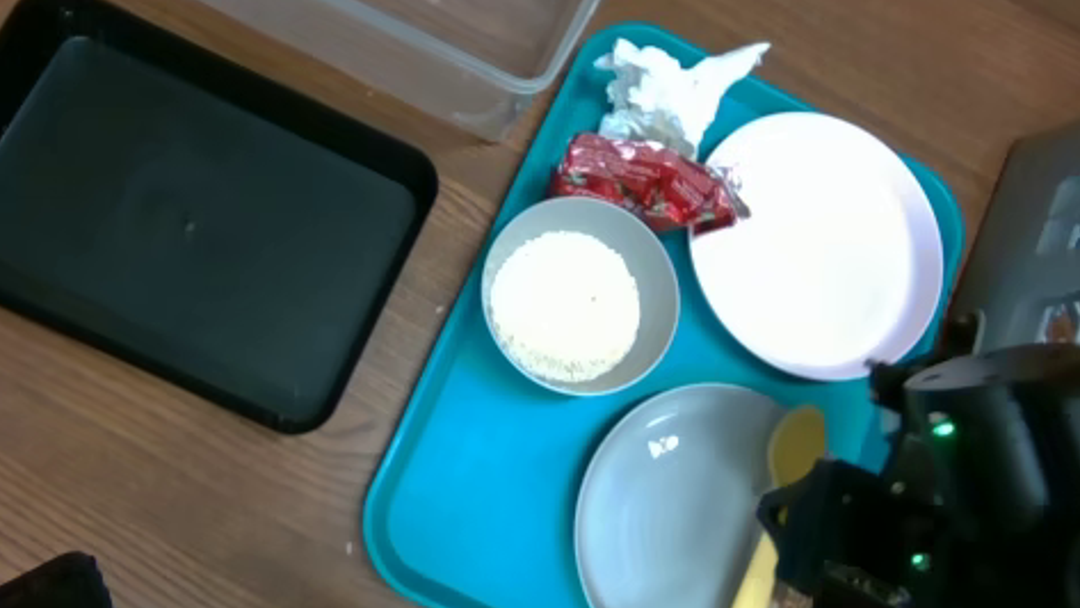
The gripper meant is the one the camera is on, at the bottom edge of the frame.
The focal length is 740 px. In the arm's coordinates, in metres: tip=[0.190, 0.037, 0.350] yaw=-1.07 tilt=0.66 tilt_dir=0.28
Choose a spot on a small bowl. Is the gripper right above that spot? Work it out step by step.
Small bowl: pixel (583, 216)
Spot straight below the gripper: (356, 499)
Gap right in the image ≈ 0.132 m
Gap up in the image ≈ 0.172 m
Image right, in the arm's axes = (cos(yaw), sin(yaw)) = (cos(-1.07), sin(-1.07)) = (0.480, -0.877)
Image up, in the arm's axes = (-sin(yaw), cos(yaw)) = (0.877, 0.480)
Move = gap right × image right + gap up × image up = 0.132 × (0.480, -0.877) + 0.172 × (0.877, 0.480) = (0.214, -0.033) m
Goal = tip + move = (0.190, 0.037) + (0.214, -0.033) = (0.404, 0.004) m
Length of the move = √(0.214² + (-0.033)²) = 0.217 m
Lined up (within 0.02 m)? 0.217 ≥ 0.02, so no
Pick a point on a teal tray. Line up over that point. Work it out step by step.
Teal tray: pixel (476, 483)
Spot straight below the gripper: (356, 499)
Gap right in the image ≈ 0.072 m
Gap up in the image ≈ 0.009 m
Image right, in the arm's axes = (cos(yaw), sin(yaw)) = (cos(-1.07), sin(-1.07)) = (0.480, -0.877)
Image up, in the arm's axes = (-sin(yaw), cos(yaw)) = (0.877, 0.480)
Move = gap right × image right + gap up × image up = 0.072 × (0.480, -0.877) + 0.009 × (0.877, 0.480) = (0.042, -0.059) m
Goal = tip + move = (0.190, 0.037) + (0.042, -0.059) = (0.232, -0.022) m
Length of the move = √(0.042² + (-0.059)²) = 0.072 m
Already lined up (within 0.02 m)? 0.072 ≥ 0.02, so no
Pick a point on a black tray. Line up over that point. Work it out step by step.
Black tray: pixel (135, 193)
Spot straight below the gripper: (356, 499)
Gap right in the image ≈ -0.142 m
Gap up in the image ≈ 0.184 m
Image right, in the arm's axes = (cos(yaw), sin(yaw)) = (cos(-1.07), sin(-1.07)) = (0.480, -0.877)
Image up, in the arm's axes = (-sin(yaw), cos(yaw)) = (0.877, 0.480)
Move = gap right × image right + gap up × image up = -0.142 × (0.480, -0.877) + 0.184 × (0.877, 0.480) = (0.093, 0.213) m
Goal = tip + move = (0.190, 0.037) + (0.093, 0.213) = (0.283, 0.250) m
Length of the move = √(0.093² + 0.213²) = 0.232 m
Already lined up (within 0.02 m)? 0.232 ≥ 0.02, so no
